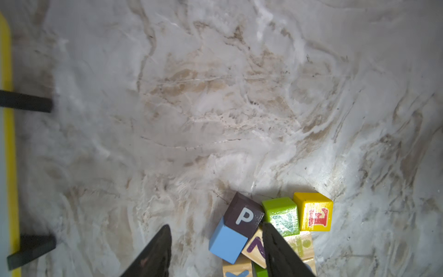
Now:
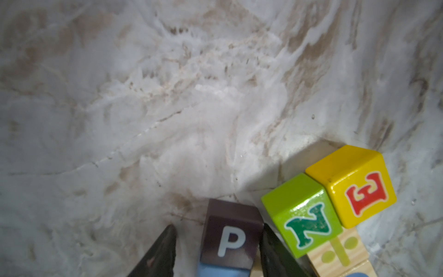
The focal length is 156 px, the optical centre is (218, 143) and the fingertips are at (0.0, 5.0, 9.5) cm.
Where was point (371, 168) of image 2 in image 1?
[325, 206]
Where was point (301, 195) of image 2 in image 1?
[284, 205]
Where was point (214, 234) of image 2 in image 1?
[237, 209]
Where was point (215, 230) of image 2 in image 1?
[238, 207]
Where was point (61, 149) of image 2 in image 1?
[173, 134]
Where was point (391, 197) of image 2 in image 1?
[328, 225]
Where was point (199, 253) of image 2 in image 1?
[221, 219]
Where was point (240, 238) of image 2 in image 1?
[250, 217]
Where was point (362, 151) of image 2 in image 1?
[324, 197]
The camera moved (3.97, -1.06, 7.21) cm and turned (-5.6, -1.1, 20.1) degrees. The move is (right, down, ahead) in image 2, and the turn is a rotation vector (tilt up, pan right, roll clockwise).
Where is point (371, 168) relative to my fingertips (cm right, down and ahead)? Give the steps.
Same point in image 1: (325, 206)
Lens distortion: small, but non-square pixels can throw off triangulation
Depth ≈ 7.5 cm
Right of the camera = (x - centre x) × depth / focal length = (371 - 218) × 7.5 / 156 = 7.4 cm
Down from the camera = (y - centre y) × depth / focal length = (168 - 143) × 7.5 / 156 = 1.2 cm
From the fingertips = (right, down, depth) - fingertips = (7.4, 1.2, 7.5) - (0.0, 5.0, 9.5) = (7.4, -3.8, -2.0) cm
Between the fingers? no
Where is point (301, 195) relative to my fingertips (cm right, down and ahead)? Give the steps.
Same point in image 1: (284, 205)
Lens distortion: small, but non-square pixels can throw off triangulation
Depth ≈ 7.9 cm
Right of the camera = (x - centre x) × depth / focal length = (301 - 218) × 7.9 / 156 = 4.2 cm
Down from the camera = (y - centre y) × depth / focal length = (195 - 143) × 7.9 / 156 = 2.6 cm
From the fingertips = (right, down, depth) - fingertips = (4.2, 2.6, 7.9) - (0.0, 5.0, 9.5) = (4.2, -2.4, -1.6) cm
Between the fingers? no
